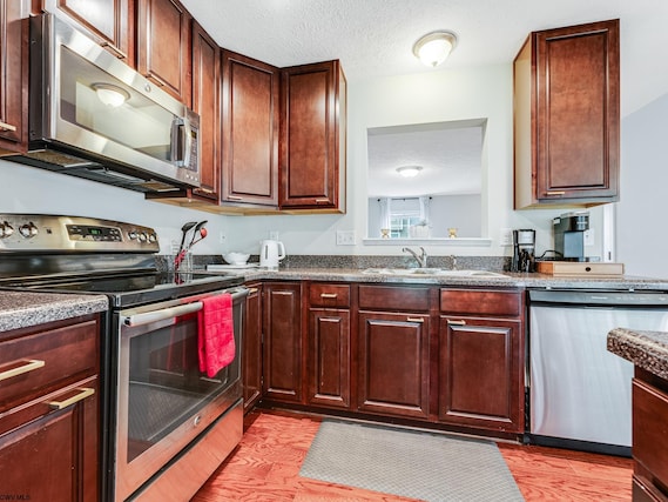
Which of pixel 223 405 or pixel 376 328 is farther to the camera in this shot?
pixel 376 328

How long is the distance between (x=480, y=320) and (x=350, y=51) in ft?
6.15

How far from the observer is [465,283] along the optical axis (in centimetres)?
177

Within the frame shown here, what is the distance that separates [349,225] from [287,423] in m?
1.43

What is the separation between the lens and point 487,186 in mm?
2356

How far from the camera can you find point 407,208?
7959mm

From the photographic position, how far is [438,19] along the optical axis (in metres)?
1.85

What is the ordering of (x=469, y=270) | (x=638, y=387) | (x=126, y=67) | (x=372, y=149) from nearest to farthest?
1. (x=638, y=387)
2. (x=126, y=67)
3. (x=469, y=270)
4. (x=372, y=149)

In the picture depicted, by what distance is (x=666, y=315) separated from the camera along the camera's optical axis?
5.23ft

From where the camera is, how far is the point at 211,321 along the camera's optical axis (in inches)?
52.7

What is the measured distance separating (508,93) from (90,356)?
278cm

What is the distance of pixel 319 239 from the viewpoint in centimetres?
259

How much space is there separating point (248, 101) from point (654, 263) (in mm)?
3576

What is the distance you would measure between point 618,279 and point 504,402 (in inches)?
34.0

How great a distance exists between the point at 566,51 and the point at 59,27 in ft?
8.22

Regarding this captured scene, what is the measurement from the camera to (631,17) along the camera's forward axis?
5.99 feet

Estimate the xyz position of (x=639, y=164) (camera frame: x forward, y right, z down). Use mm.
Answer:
(2992, 2777, -792)

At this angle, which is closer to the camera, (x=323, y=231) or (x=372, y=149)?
(x=323, y=231)

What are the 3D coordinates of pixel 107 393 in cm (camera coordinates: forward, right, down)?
(94, -67, 42)

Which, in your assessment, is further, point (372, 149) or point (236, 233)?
point (372, 149)

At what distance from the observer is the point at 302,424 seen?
1.92 m

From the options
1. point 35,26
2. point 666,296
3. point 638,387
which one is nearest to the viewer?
point 638,387

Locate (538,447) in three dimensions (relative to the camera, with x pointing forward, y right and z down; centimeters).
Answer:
(174, 108, 104)
